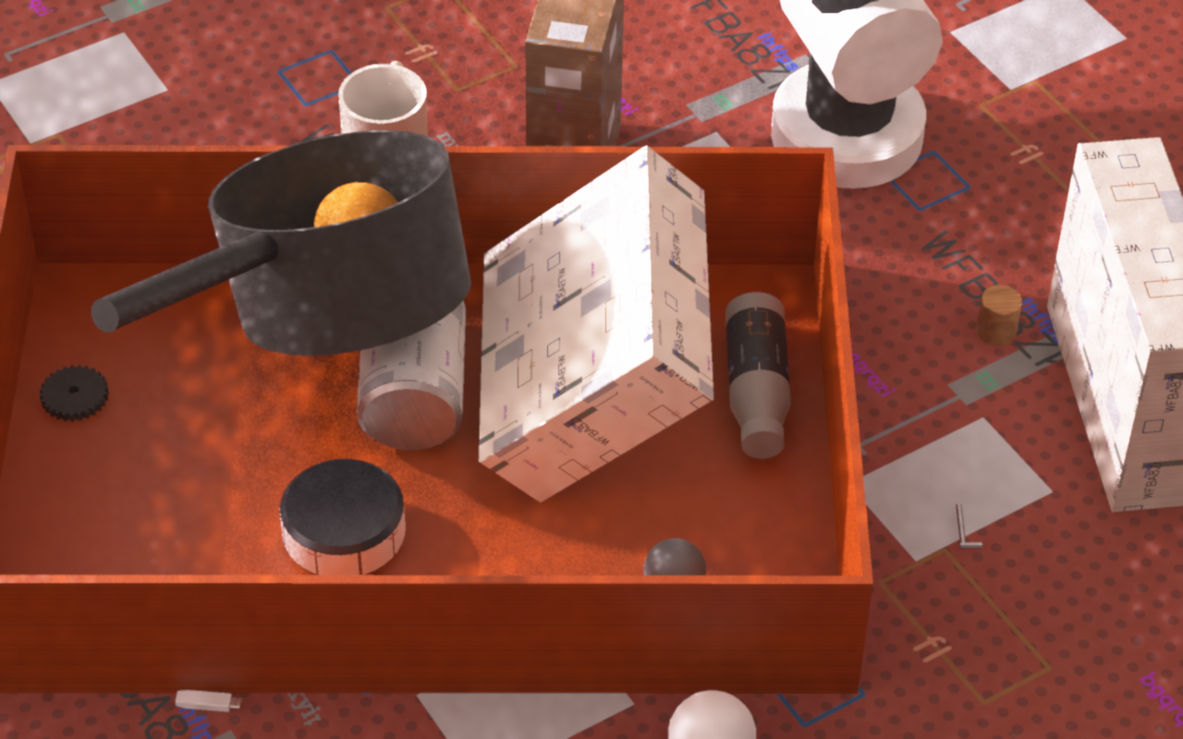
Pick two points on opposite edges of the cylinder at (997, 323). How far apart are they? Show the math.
Actual size ≈ 4.5 cm
Opposite edges: (993, 345), (1004, 286)
Apparent size = √((1004 − 993)² + (345 − 286)²) = 60 px
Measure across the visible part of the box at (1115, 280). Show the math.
Actual size ≈ 26.0 cm
Opposite edges: (1115, 141), (1115, 511)
Apparent size = 511 − 141 = 370 px
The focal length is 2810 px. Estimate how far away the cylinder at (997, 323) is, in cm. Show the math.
Distance from the camera = focal length × actual size / apparent size = 2810 × 4.5 / 60 = 210.8 cm
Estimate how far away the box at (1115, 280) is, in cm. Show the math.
Distance from the camera = focal length × actual size / apparent size = 2810 × 26.0 / 370 = 197.5 cm
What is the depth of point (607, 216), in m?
1.984
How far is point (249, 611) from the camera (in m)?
1.801
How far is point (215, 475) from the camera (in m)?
1.990
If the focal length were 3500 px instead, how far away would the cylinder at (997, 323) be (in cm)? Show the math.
Distance from the camera = focal length × actual size / apparent size = 3500 × 4.5 / 60 = 262.5 cm
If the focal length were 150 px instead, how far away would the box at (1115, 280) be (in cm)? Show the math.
Distance from the camera = focal length × actual size / apparent size = 150 × 26.0 / 370 = 10.5 cm
